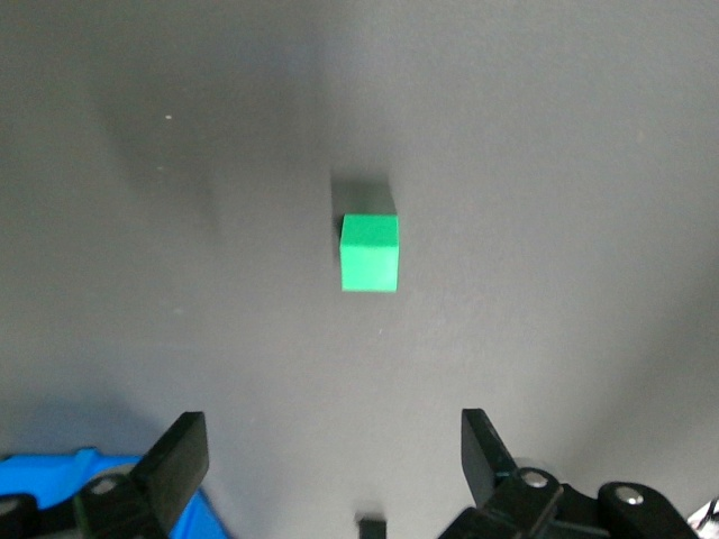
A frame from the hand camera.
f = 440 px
- the green cube max extent: 0.048 m
- the green cube measured width: 0.034 m
- lens-to-green cube distance: 0.263 m
